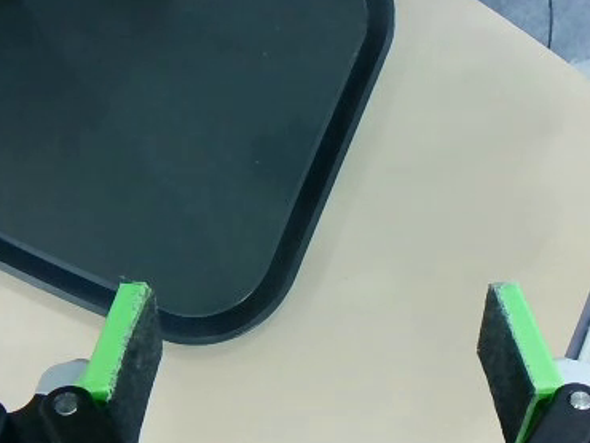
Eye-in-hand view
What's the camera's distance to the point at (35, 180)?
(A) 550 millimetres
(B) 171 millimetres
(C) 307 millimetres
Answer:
C
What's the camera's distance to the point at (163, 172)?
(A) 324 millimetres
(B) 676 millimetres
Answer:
A
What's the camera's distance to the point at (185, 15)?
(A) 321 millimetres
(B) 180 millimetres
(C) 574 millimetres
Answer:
A
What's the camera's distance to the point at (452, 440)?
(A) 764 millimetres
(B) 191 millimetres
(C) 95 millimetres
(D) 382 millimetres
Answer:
D
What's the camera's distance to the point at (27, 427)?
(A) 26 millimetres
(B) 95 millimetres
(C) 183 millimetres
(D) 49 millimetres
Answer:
B
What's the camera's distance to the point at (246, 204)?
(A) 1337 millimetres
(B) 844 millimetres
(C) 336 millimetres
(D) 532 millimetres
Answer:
C
